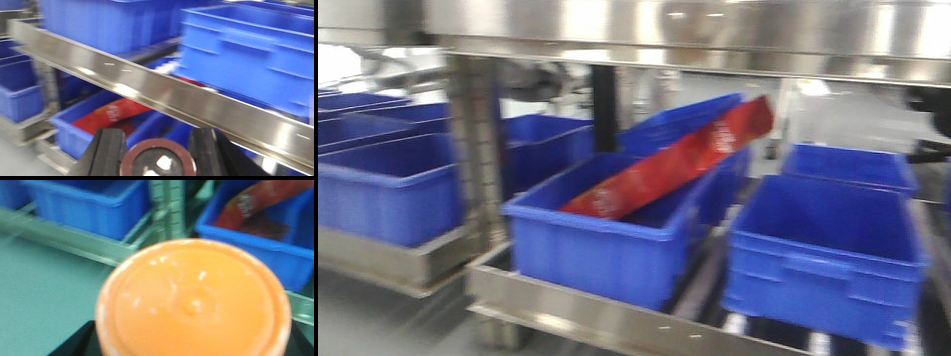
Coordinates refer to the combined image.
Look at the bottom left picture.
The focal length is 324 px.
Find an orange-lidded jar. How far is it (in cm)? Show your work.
Location: (193, 309)
Edges: (96, 329), (290, 329)
Apparent size = 290 - 96 = 194 px
Actual size ≈ 5.1 cm
Depth = focal length · actual size / apparent size = 324 · 5.1 / 194 = 8.5 cm
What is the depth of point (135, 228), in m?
1.20
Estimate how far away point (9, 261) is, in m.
1.36
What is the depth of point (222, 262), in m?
0.10
